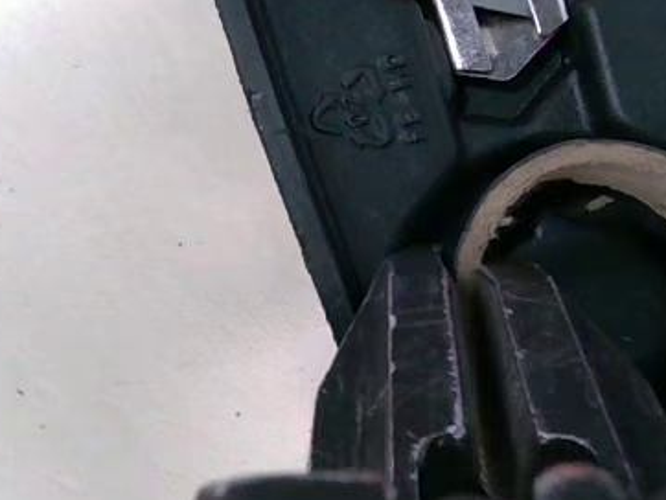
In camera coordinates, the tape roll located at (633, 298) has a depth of 0.11 m.
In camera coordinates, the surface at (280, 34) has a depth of 0.11 m.
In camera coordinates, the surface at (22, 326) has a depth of 0.12 m.
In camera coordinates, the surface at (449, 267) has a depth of 0.11 m.
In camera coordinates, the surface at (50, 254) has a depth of 0.12 m.
